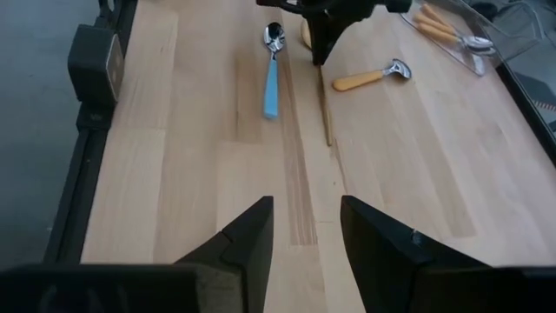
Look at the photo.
Before grasping the light-blue-handled spoon at (274, 38), what lateral and vertical alignment move is needed? Answer: 2.0 centimeters left, 7.3 centimeters up
Where is the light blue handle at (271, 90) left-right relative to the gripper fingers, and how far? Answer: 2.3 centimeters left
How deep is the light blue handle at (271, 90) relative to the fingertips, in the gripper's pointing direction? Answer: 23.2 centimeters
